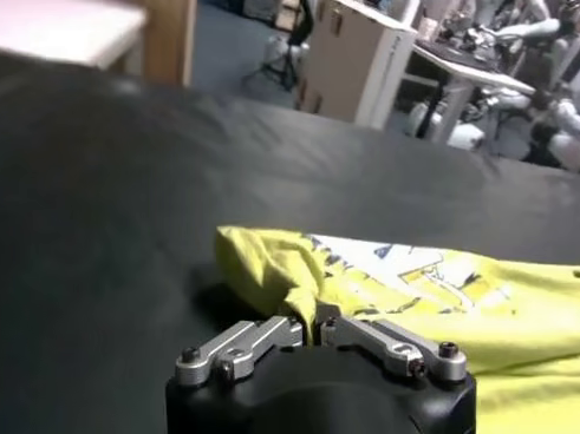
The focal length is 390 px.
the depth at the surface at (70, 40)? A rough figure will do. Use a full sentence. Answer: From the lens, the surface at (70, 40) is about 855 millimetres away.
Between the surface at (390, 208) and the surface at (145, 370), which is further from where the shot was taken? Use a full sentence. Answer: As for the surface at (145, 370) and the surface at (390, 208), the farther away is the surface at (390, 208).
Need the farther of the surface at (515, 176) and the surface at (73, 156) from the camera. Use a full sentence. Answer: Depth comparison of the surface at (515, 176) and the surface at (73, 156): the farther is the surface at (515, 176).
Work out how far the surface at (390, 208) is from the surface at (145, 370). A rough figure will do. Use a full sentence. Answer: From the surface at (390, 208) to the surface at (145, 370) it is 316 millimetres.
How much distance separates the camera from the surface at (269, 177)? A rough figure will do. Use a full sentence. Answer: The surface at (269, 177) has a depth from the camera of 466 millimetres.
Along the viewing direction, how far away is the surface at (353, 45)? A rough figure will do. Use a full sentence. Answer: The distance between the lens and the surface at (353, 45) is 1466 millimetres.
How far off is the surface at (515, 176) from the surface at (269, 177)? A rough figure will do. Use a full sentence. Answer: Between the surface at (269, 177) and the surface at (515, 176), the distance is 403 millimetres.
